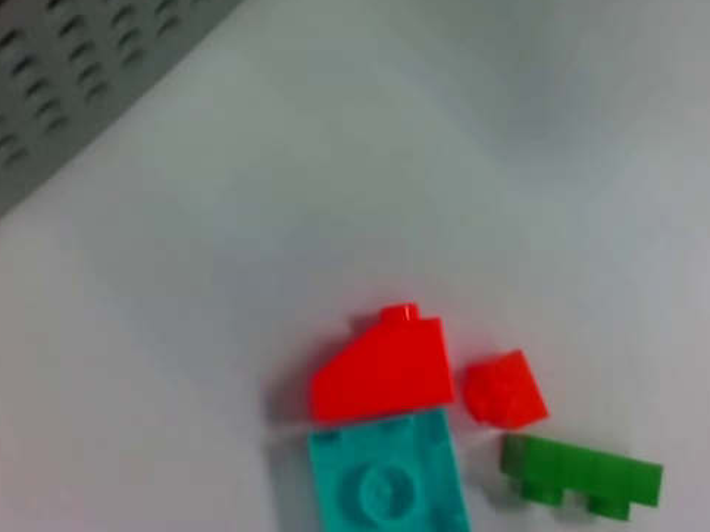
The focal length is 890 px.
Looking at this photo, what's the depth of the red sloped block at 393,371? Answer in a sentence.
The distance between the lens and the red sloped block at 393,371 is 0.201 meters.
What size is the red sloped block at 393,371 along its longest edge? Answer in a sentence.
The longest visible dimension of the red sloped block at 393,371 is 0.030 meters.
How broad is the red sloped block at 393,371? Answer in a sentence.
The real-world width of the red sloped block at 393,371 is close to 0.019 meters.
